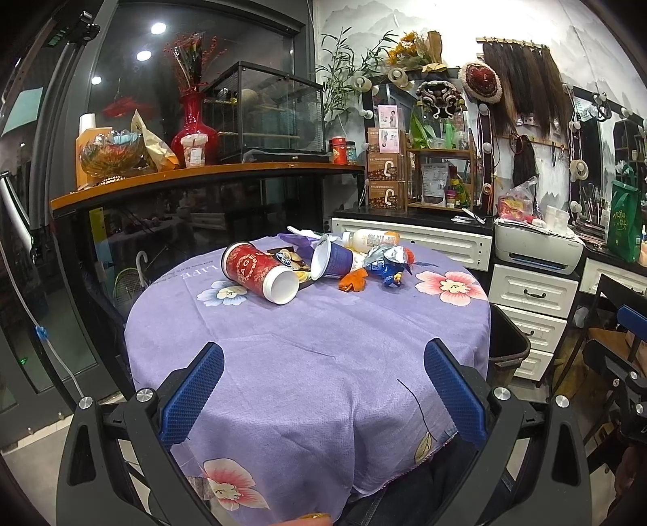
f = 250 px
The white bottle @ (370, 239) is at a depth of 0.58 m.
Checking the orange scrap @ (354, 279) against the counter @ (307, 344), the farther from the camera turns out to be the orange scrap.
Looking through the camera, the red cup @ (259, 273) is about 0.40 m away.
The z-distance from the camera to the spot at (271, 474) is 0.17 m.
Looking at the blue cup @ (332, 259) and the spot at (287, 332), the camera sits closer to the spot at (287, 332).
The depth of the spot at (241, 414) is 0.20 m.
